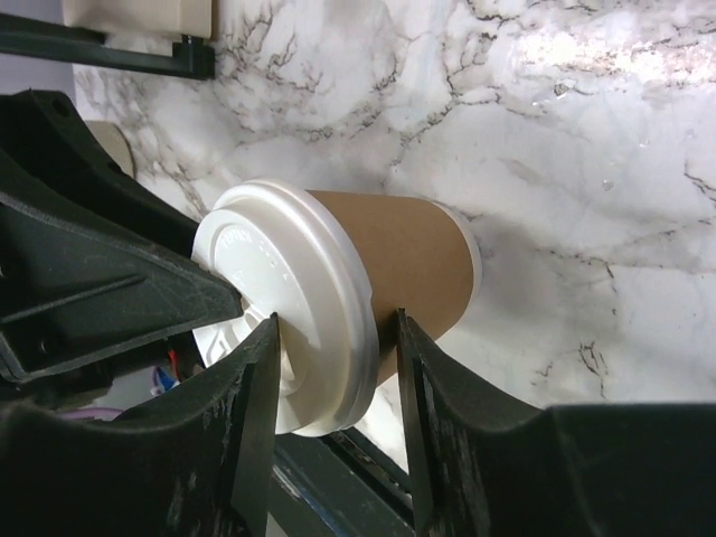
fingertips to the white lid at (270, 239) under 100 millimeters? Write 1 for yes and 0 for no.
1
